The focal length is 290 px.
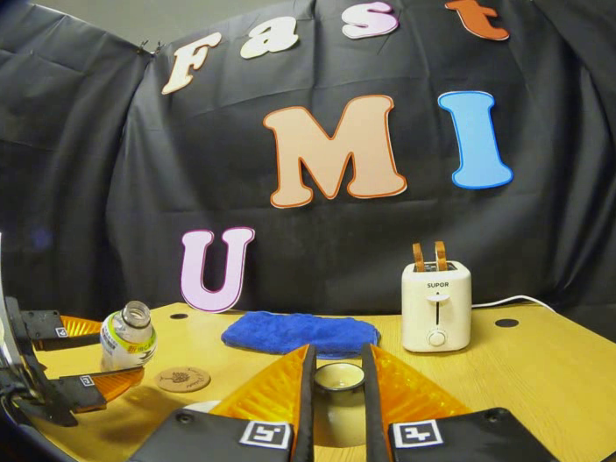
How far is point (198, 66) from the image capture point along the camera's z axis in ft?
3.17

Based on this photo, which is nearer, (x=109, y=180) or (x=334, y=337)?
(x=334, y=337)

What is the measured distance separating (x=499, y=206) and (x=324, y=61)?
29.06 inches

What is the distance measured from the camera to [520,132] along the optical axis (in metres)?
0.55

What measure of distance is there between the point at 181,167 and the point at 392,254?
800 millimetres

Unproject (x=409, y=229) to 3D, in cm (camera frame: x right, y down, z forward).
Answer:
(25.8, -0.4, 68.0)

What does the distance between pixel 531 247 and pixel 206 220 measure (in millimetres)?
965

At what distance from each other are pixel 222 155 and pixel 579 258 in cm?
112.2

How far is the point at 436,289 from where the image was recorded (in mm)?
418

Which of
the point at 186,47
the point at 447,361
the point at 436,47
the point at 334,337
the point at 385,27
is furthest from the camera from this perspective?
the point at 186,47

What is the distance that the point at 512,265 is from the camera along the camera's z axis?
565 mm

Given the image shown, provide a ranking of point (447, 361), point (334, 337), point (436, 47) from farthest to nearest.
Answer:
point (436, 47)
point (334, 337)
point (447, 361)

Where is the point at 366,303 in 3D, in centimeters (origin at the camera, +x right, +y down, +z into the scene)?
(15.8, 22.9, 73.6)

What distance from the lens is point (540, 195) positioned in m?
0.52

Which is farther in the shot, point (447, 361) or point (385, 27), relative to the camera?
point (385, 27)

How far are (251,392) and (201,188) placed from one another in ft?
2.98

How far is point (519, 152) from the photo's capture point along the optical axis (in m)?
0.55

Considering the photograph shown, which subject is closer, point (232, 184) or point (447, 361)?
point (447, 361)

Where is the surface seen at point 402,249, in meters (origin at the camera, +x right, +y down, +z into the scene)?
(0.245, 0.056, 0.698)

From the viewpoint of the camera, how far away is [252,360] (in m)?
0.48

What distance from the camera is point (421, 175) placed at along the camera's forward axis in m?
0.66

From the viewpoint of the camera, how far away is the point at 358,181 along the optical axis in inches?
28.18

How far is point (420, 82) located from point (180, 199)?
2.943 ft
